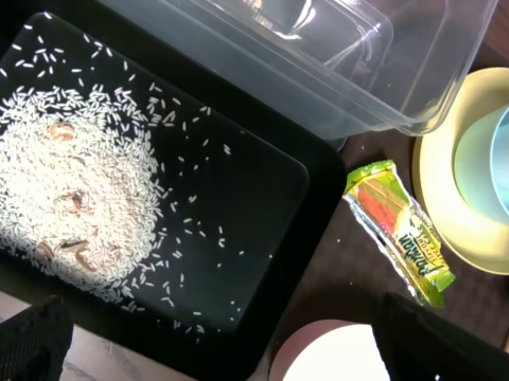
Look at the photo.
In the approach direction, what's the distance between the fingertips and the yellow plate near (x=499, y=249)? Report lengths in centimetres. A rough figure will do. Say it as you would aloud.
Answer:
nineteen centimetres
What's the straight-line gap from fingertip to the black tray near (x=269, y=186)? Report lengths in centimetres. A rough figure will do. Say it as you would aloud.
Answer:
nineteen centimetres
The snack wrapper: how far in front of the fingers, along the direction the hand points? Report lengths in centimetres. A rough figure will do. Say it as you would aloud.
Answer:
nineteen centimetres
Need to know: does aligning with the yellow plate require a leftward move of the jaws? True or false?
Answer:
false
